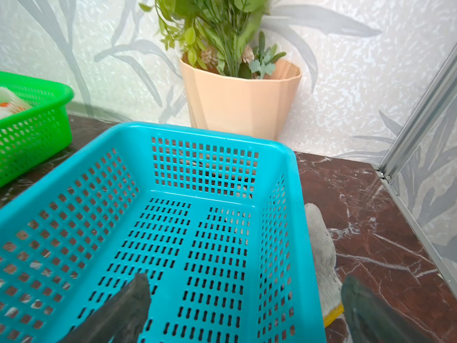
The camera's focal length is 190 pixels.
- What left-right shift would put the TCP in line with the green basket @ 16,142? I need it in centimetres.
- Left by 34.8 cm.
- Report the distance the green basket @ 16,142 lies ahead of the fingertips along the gripper's heading. I need it in centimetres.
- ~21.6 cm.
